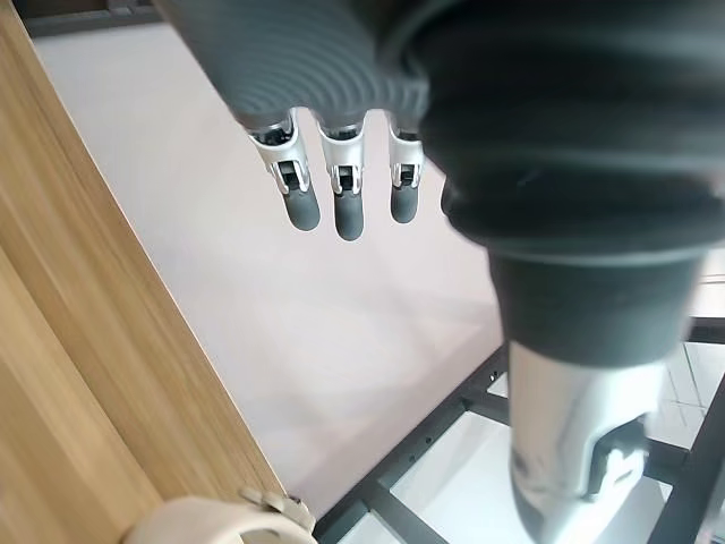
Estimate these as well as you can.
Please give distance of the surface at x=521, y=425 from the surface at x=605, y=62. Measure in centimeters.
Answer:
8.4 centimeters
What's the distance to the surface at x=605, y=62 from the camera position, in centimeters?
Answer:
4.3 centimeters
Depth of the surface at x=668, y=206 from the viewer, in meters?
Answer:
0.049 meters
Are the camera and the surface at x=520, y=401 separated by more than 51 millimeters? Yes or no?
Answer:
Yes
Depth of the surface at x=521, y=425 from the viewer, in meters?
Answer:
0.092 meters
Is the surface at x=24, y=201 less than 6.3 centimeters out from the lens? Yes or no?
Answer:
No
